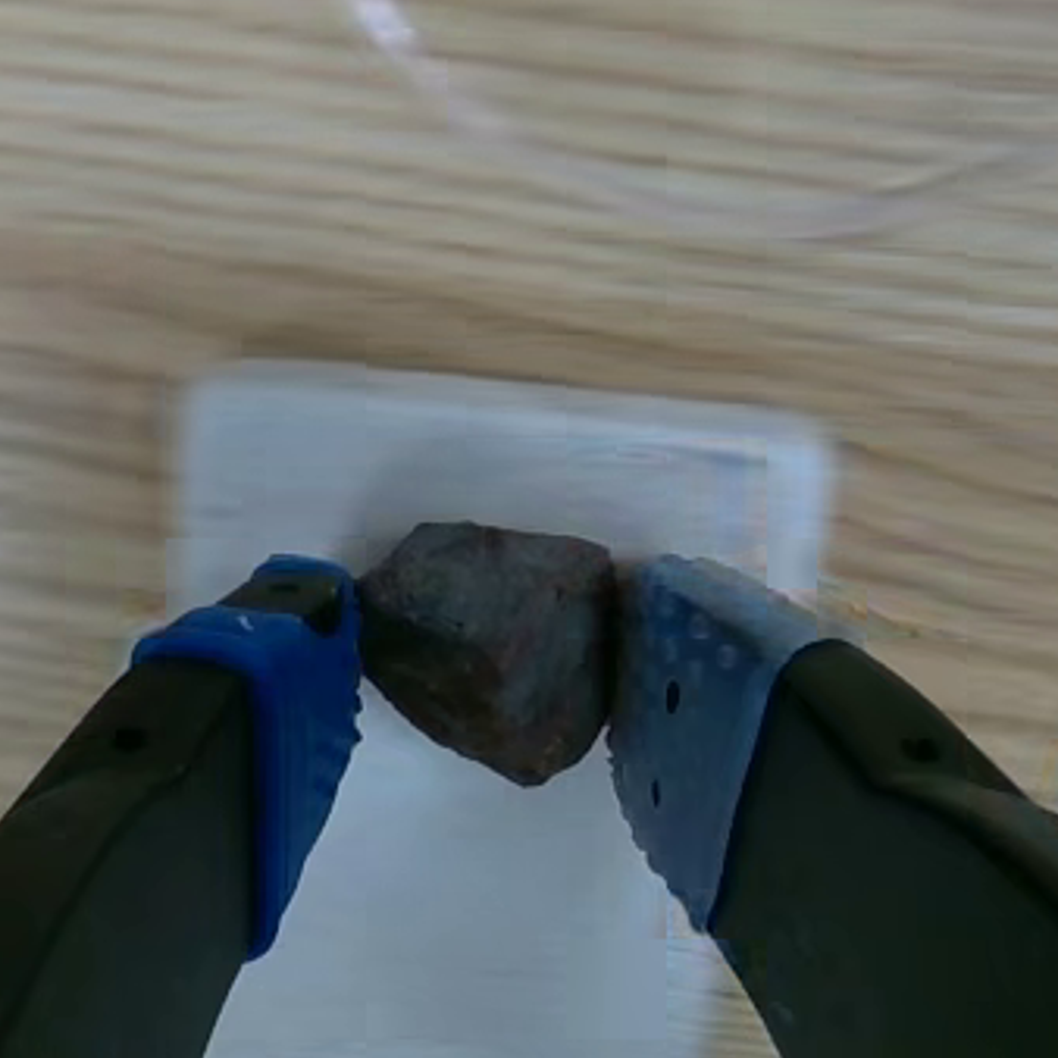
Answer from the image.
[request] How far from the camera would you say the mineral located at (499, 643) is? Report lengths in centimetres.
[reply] around 12.9 centimetres
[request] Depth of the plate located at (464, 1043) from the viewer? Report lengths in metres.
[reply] around 0.146 metres
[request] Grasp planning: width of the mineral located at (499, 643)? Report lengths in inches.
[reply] around 1.1 inches
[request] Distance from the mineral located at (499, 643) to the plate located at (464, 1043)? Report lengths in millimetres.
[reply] around 51 millimetres
